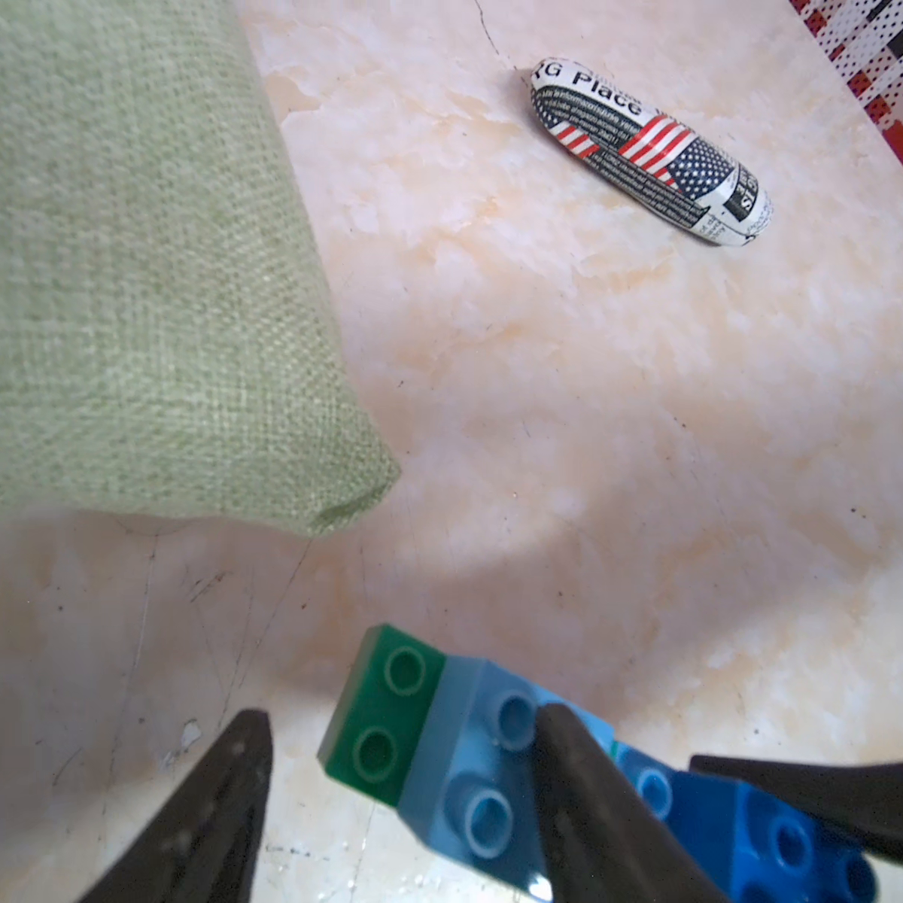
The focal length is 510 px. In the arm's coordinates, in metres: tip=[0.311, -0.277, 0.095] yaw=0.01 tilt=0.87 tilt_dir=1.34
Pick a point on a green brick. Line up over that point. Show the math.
Green brick: at (387, 728)
Where the gripper would land: (382, 725)
Gap right in the image ≈ 0.001 m
Gap up in the image ≈ 0.000 m
Image right, in the arm's axes = (cos(yaw), sin(yaw)) = (cos(0.01), sin(0.01)) = (1.000, 0.010)
Image up, in the arm's axes = (-sin(yaw), cos(yaw)) = (-0.010, 1.000)
Move = gap right × image right + gap up × image up = 0.001 × (1.000, 0.010) + 0.000 × (-0.010, 1.000) = (0.001, 0.000) m
Goal = tip + move = (0.311, -0.277) + (0.001, 0.000) = (0.312, -0.277) m
Distance to move = √(0.001² + 0.000²) = 0.001 m
Lined up to begin with (within 0.02 m)? 0.001 < 0.02, so yes
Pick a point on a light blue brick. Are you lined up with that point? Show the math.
Light blue brick: at (479, 773)
Where the gripper would land: (382, 725)
Gap right in the image ≈ 0.014 m
Gap up in the image ≈ -0.006 m
Image right, in the arm's axes = (cos(yaw), sin(yaw)) = (cos(0.01), sin(0.01)) = (1.000, 0.010)
Image up, in the arm's axes = (-sin(yaw), cos(yaw)) = (-0.010, 1.000)
Move = gap right × image right + gap up × image up = 0.014 × (1.000, 0.010) + (-0.006) × (-0.010, 1.000) = (0.014, -0.006) m
Goal = tip + move = (0.311, -0.277) + (0.014, -0.006) = (0.325, -0.283) m
Distance to move = √(0.014² + (-0.006)²) = 0.015 m
Lined up (within 0.02 m)? 0.015 < 0.02, so yes
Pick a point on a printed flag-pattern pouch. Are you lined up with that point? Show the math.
Printed flag-pattern pouch: at (652, 153)
Where the gripper would land: (382, 725)
Gap right in the image ≈ 0.163 m
Gap up in the image ≈ 0.253 m
Image right, in the arm's axes = (cos(yaw), sin(yaw)) = (cos(0.01), sin(0.01)) = (1.000, 0.010)
Image up, in the arm's axes = (-sin(yaw), cos(yaw)) = (-0.010, 1.000)
Move = gap right × image right + gap up × image up = 0.163 × (1.000, 0.010) + 0.253 × (-0.010, 1.000) = (0.160, 0.255) m
Goal = tip + move = (0.311, -0.277) + (0.160, 0.255) = (0.471, -0.022) m
Distance to move = √(0.160² + 0.255²) = 0.301 m
Lined up (within 0.02 m)? 0.301 ≥ 0.02, so no
